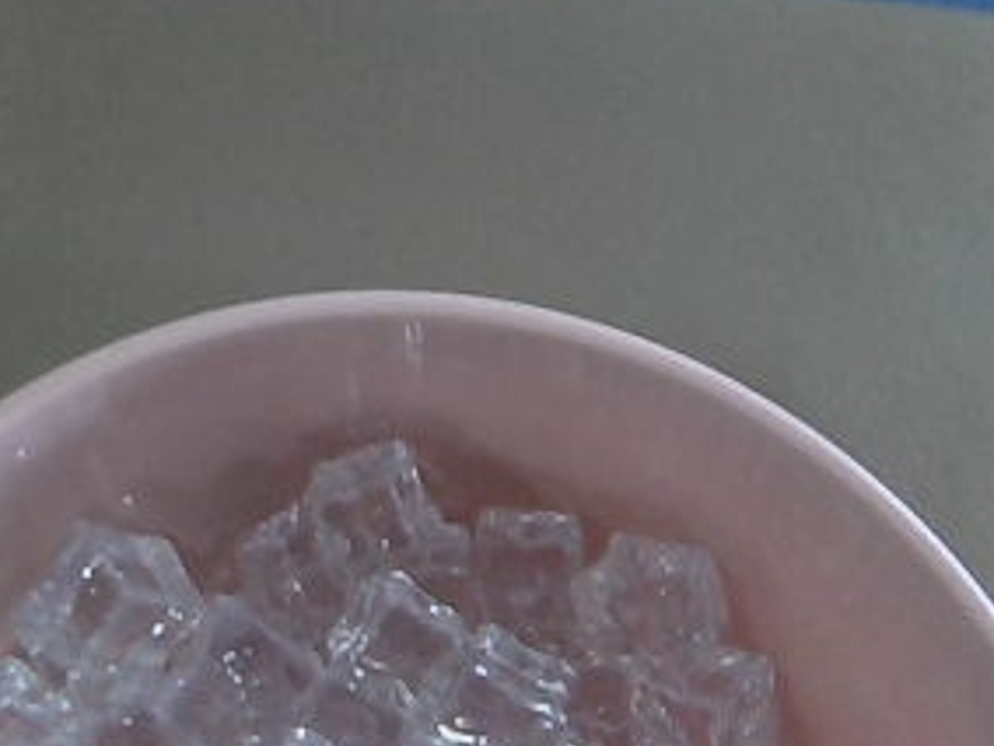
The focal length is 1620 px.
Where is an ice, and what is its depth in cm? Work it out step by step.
Pixel: (103, 618)
Opposite edges: (60, 677), (159, 541)
Apparent size = sqrt((159 - 60)^2 + (677 - 541)^2) = 168 px
True size ≈ 2.9 cm
Distance = focal length * true size / apparent size = 1620 * 2.9 / 168 = 28.0 cm
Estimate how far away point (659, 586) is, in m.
0.280
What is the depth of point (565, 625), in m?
0.283
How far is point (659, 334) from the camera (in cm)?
32.8
